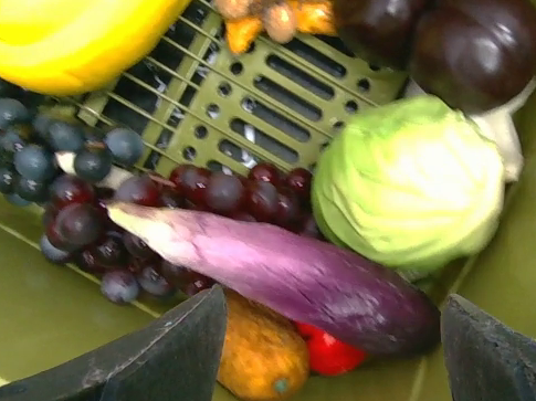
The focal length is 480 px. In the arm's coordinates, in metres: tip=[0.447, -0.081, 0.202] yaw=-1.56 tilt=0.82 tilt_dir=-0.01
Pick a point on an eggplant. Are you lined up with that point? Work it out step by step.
Eggplant: at (477, 49)
Going straight down, the gripper lands at: (330, 274)
Offset right in the image ≈ 0.067 m
Offset up in the image ≈ 0.101 m
Image right, in the arm's axes = (cos(yaw), sin(yaw)) = (cos(-1.56), sin(-1.56)) = (0.011, -1.000)
Image up, in the arm's axes = (-sin(yaw), cos(yaw)) = (1.000, 0.011)
Move = offset right × image right + offset up × image up = 0.067 × (0.011, -1.000) + 0.101 × (1.000, 0.011) = (0.102, -0.066) m
Target = tip + move = (0.447, -0.081) + (0.102, -0.066) = (0.549, -0.147) m
Distance to move = √(0.102² + (-0.066)²) = 0.121 m
Lined up (within 0.02 m)? 0.121 ≥ 0.02, so no
